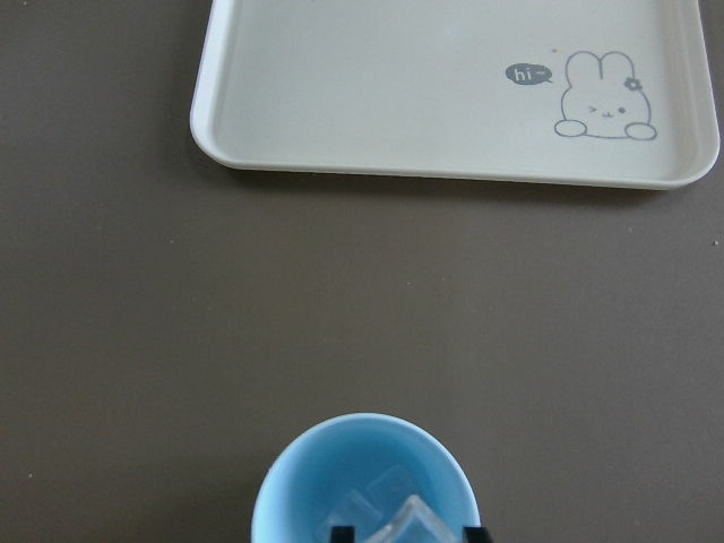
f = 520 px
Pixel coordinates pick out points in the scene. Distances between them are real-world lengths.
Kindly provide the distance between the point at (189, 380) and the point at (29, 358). Going straight from the point at (189, 380) to the point at (29, 358) covers 90 millimeters.
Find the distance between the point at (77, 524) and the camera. The camera's distance to the point at (77, 524) comes out to 256 millimeters.
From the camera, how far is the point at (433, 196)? The range from the camera to the point at (433, 196) is 306 millimeters.
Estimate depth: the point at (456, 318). From where the picture was taken, the point at (456, 318) is about 283 millimeters away.
